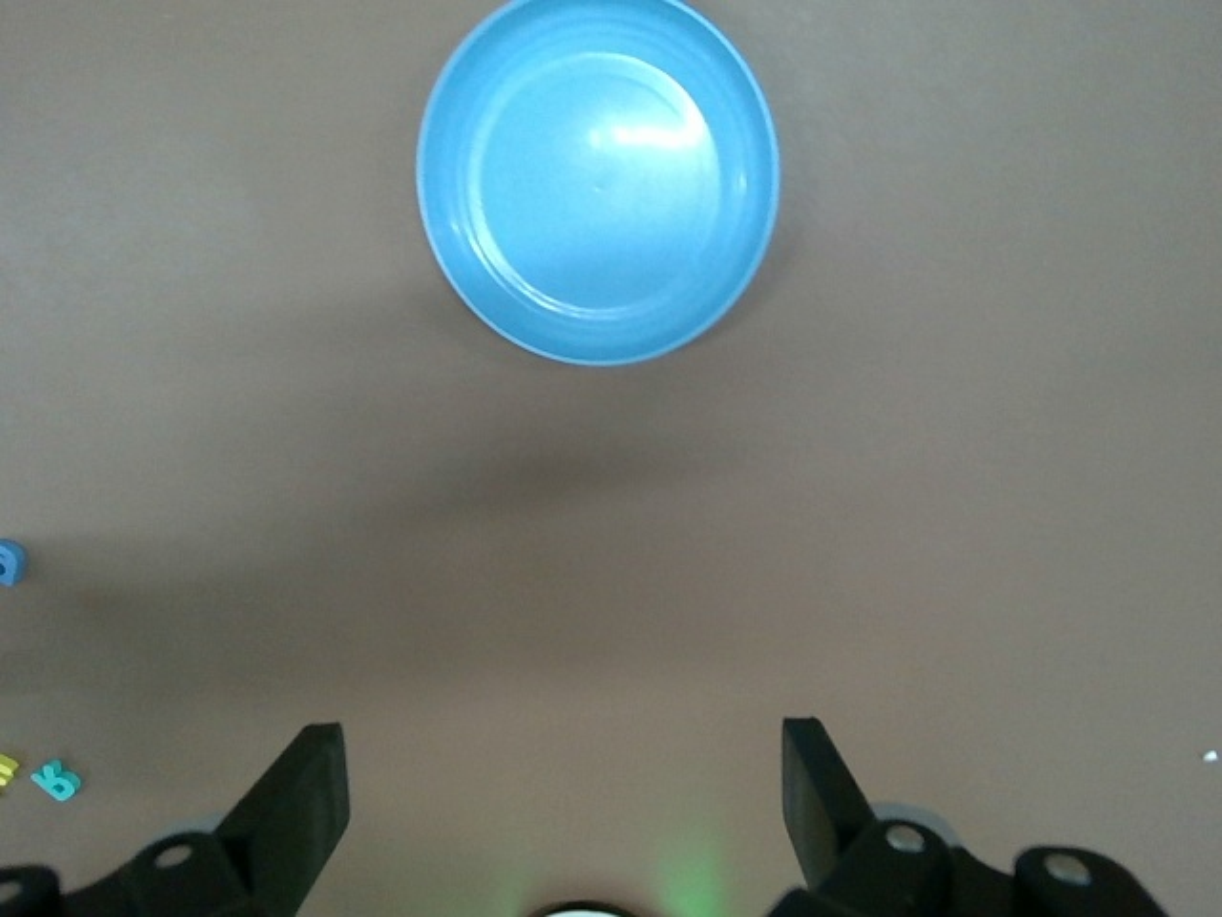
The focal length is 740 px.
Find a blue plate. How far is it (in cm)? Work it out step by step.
Pixel: (600, 157)
Endpoints: (419, 182), (778, 182)
Span in pixels = 778 - 419 = 359 px
Real span ≈ 19.6 cm
Distance from the camera = focal length * real span / span in pixels = 740 * 19.6 / 359 = 40.4 cm
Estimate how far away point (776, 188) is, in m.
0.39
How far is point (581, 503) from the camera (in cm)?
49.5
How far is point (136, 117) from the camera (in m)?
0.43
